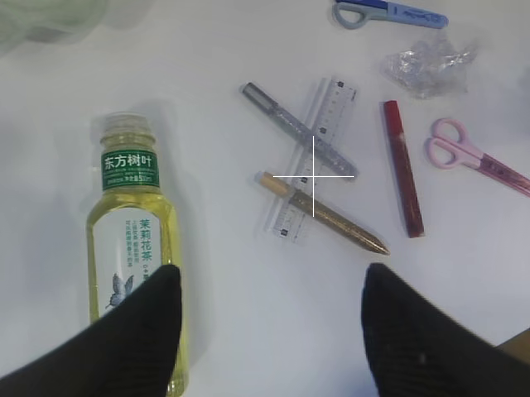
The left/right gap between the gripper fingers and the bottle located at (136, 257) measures 8.9 cm left.
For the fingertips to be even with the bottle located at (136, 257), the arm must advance 13.6 cm.
